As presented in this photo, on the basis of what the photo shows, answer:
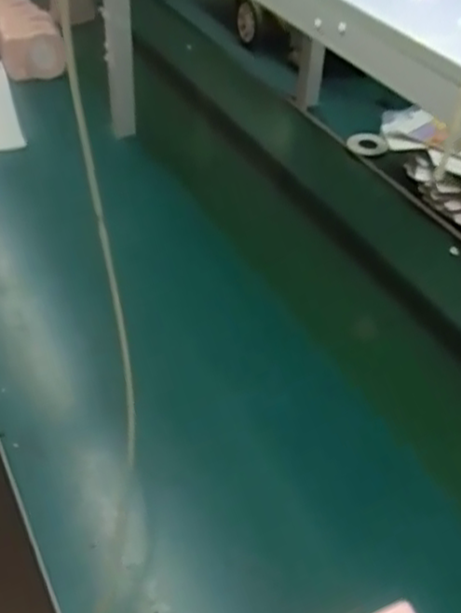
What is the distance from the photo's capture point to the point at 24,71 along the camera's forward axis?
1.569m

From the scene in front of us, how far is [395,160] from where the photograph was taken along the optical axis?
4.361ft

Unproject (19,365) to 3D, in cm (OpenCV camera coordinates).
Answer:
(-28.5, 8.0, 96.0)

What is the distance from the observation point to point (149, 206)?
4.606 ft

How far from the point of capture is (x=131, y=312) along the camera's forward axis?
1.300 metres

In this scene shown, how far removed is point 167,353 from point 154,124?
1.808 ft

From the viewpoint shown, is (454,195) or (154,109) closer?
(454,195)

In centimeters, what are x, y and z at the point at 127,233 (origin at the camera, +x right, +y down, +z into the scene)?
(-19.6, -13.9, 135.4)

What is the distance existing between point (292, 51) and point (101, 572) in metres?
1.308

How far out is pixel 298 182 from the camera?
1.458 metres

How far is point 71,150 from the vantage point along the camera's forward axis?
4.663 feet

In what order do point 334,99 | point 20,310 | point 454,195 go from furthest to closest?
point 334,99, point 454,195, point 20,310

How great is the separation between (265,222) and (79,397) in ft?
1.923

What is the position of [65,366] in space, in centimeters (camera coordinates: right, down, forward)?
(-24.3, 8.9, 104.5)

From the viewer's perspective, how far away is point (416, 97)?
76.7cm

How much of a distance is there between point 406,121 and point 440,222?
0.244 m

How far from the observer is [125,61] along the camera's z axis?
1320 mm

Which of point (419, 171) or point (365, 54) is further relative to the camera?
point (419, 171)

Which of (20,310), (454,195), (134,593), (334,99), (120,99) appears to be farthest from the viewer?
(334,99)

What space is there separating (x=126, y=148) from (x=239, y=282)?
13.56 inches

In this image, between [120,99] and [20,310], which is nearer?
[20,310]

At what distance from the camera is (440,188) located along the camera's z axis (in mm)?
1213

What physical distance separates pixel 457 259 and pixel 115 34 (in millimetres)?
732
